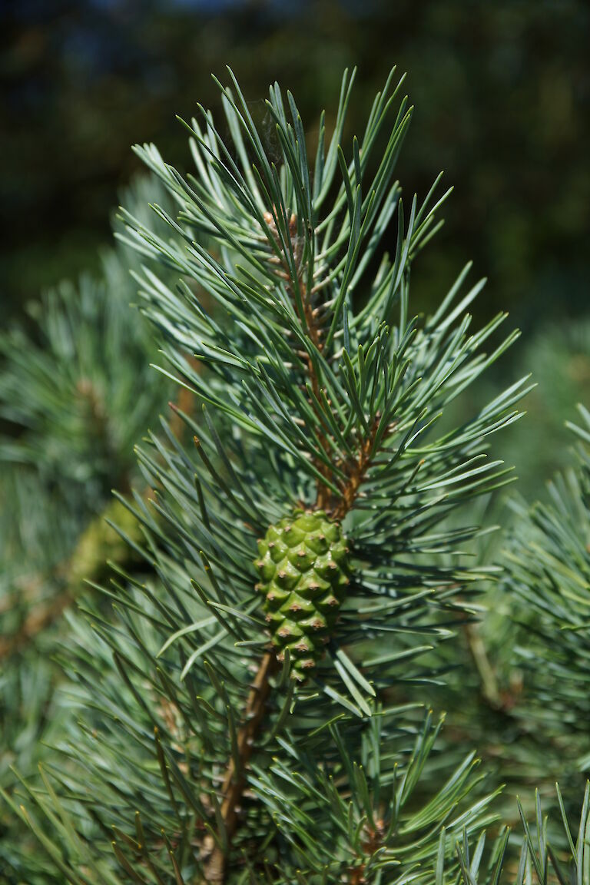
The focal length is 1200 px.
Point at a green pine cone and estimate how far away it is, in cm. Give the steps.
Pixel: (303, 584)
Edge pixels: (299, 678), (306, 512)
Size in the image = √((306 - 299)² + (678 - 512)²) = 166 px
Actual size ≈ 4.0 cm
Distance = focal length · actual size / size in the image = 1200 · 4.0 / 166 = 28.9 cm
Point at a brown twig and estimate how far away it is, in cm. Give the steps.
Pixel: (240, 770)
Edge pixels: (210, 881), (270, 651)
Size in the image = √((270 - 210)² + (881 - 651)²) = 238 px
Actual size ≈ 5.9 cm
Distance = focal length · actual size / size in the image = 1200 · 5.9 / 238 = 29.7 cm
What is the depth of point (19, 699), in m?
0.383
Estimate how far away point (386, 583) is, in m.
0.304
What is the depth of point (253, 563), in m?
0.299
